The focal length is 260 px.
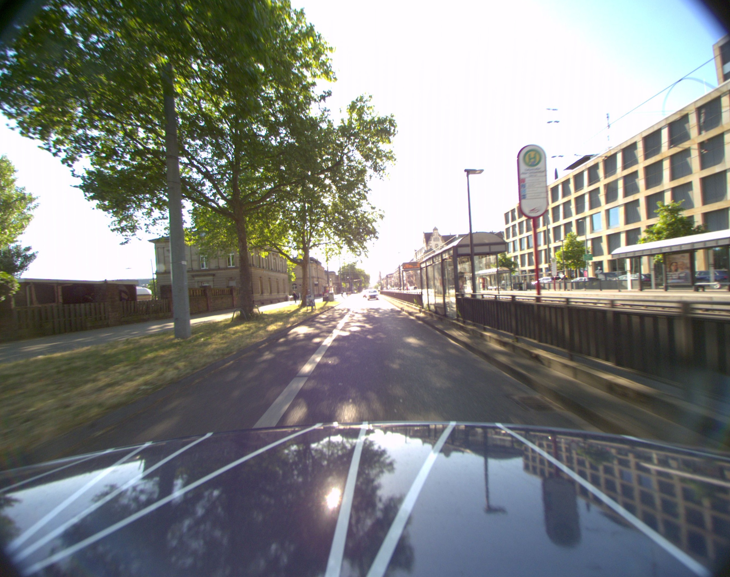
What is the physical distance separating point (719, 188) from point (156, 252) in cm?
6440

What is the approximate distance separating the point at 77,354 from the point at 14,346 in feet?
18.2

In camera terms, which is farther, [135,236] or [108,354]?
[135,236]

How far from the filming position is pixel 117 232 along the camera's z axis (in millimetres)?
14785

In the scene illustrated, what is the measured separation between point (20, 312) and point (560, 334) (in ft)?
64.2

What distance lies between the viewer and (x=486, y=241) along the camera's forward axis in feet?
28.3

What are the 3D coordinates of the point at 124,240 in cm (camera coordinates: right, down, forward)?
(-1400, -281, 1516)

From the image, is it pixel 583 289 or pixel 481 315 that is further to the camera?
pixel 583 289

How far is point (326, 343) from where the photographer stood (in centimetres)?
819

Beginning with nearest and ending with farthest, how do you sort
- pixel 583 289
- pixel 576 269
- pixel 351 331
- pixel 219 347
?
pixel 219 347, pixel 351 331, pixel 583 289, pixel 576 269

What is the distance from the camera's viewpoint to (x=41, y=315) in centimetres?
1203

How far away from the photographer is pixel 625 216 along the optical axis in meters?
35.8

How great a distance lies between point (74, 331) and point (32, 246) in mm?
16231

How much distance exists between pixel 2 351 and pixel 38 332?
3237mm

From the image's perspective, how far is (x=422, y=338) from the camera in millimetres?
8264

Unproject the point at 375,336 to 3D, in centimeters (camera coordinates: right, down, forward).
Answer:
(36, 169, 899)

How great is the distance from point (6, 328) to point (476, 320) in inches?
727

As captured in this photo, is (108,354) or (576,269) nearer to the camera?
(108,354)

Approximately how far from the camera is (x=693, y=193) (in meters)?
28.1

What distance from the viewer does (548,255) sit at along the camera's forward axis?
4396cm

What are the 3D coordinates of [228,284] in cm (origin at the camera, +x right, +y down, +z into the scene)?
(-1826, -57, 3464)

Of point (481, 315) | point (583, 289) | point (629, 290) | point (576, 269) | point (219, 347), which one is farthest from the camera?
point (576, 269)

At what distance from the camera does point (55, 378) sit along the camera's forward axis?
17.4 ft
